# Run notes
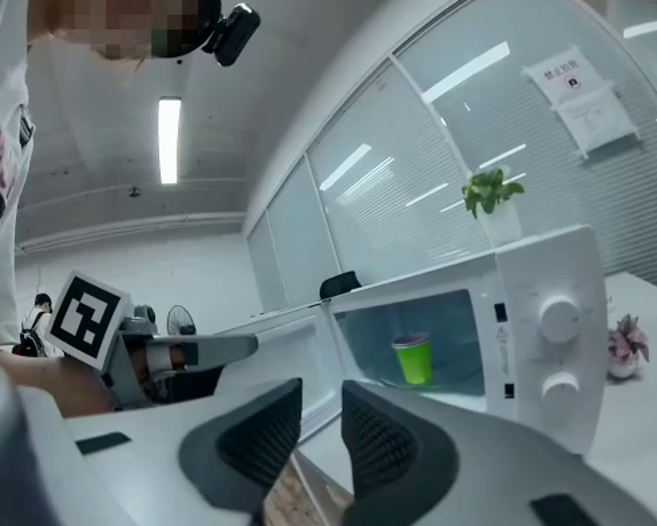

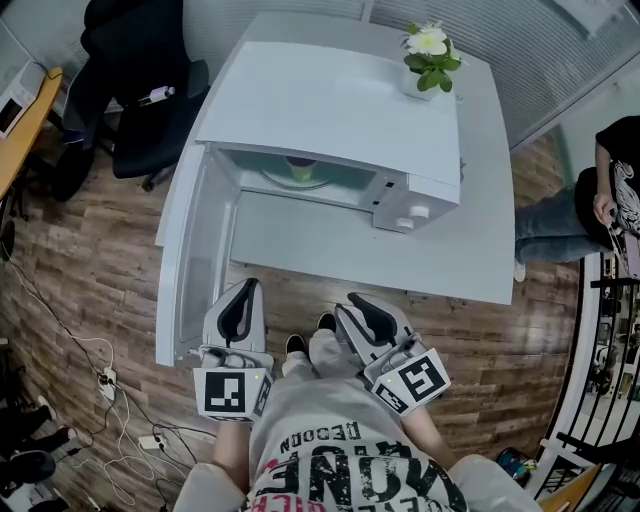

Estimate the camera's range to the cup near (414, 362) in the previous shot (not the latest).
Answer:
0.311 m
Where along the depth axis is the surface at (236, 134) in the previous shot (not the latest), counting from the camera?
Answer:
2.635 m
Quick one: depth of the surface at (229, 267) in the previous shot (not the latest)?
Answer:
3.232 m
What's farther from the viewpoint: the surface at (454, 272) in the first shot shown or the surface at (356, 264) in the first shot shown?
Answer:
The surface at (356, 264) in the first shot shown
